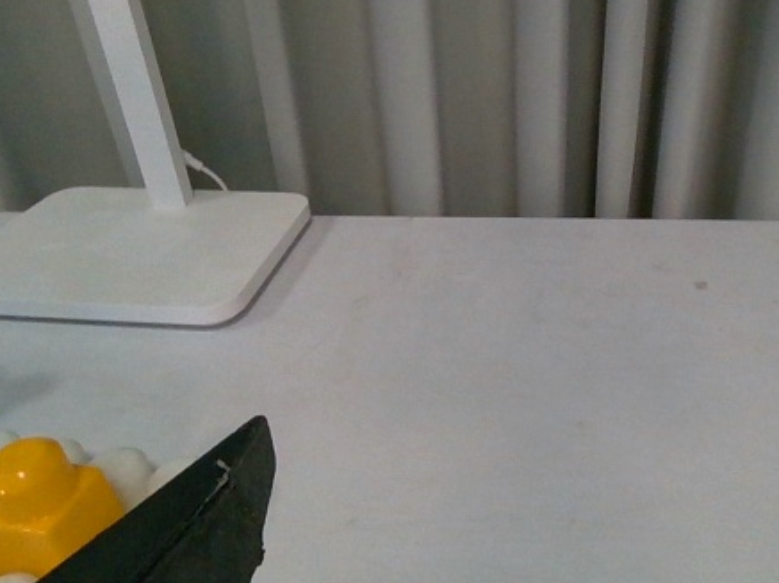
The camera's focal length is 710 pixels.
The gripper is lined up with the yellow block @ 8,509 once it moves 7 inches left and 4 inches down.
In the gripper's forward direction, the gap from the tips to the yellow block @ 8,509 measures 3 inches.
